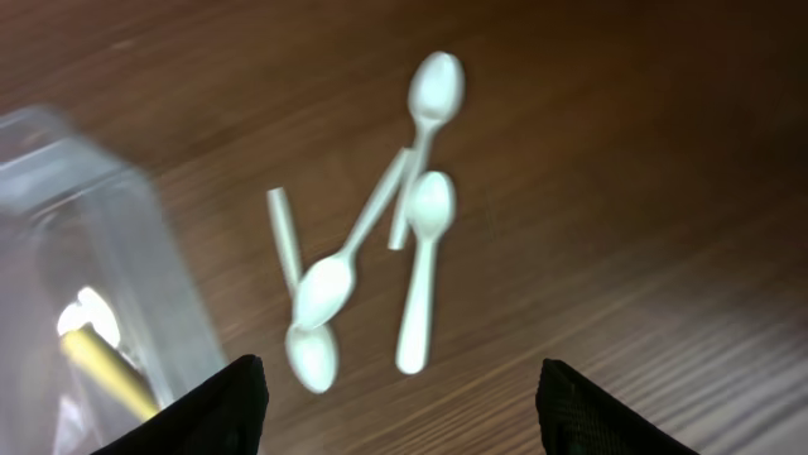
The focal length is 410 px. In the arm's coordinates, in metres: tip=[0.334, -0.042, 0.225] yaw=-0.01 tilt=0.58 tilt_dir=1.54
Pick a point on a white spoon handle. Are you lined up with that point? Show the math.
White spoon handle: pixel (275, 195)
Where the gripper would land: (398, 314)
Offset right in the picture: about -0.103 m
Offset up in the picture: about 0.098 m
Picture right, in the arm's axes = (cos(yaw), sin(yaw)) = (cos(-0.01), sin(-0.01)) = (1.000, -0.010)
Picture up, in the arm's axes = (-sin(yaw), cos(yaw)) = (0.010, 1.000)
Move = offset right * picture right + offset up * picture up = -0.103 * (1.000, -0.010) + 0.098 * (0.010, 1.000) = (-0.102, 0.099) m
Goal = tip + move = (0.334, -0.042) + (-0.102, 0.099) = (0.232, 0.057) m
Distance to move = sqrt((-0.102)^2 + 0.099^2) = 0.142 m
Lined up (within 0.02 m)? 0.142 >= 0.02, so no
